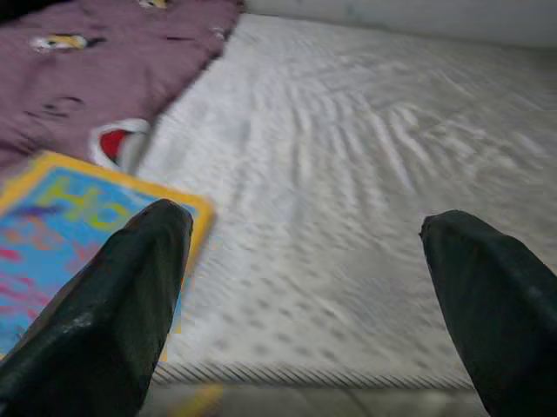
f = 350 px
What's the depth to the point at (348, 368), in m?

0.234 meters

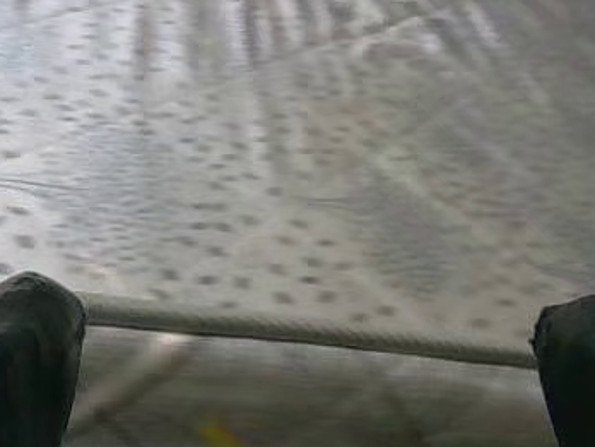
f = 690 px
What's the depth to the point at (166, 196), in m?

0.341 meters

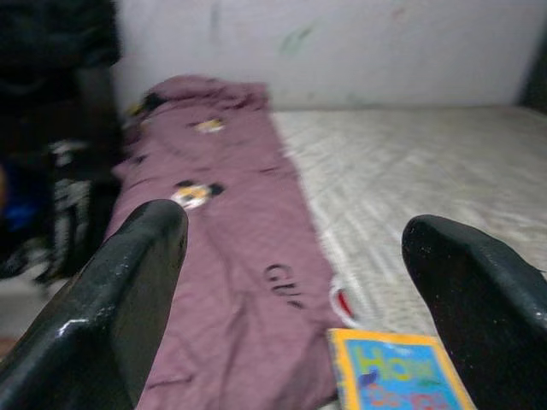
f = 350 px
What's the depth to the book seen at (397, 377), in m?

0.443 meters

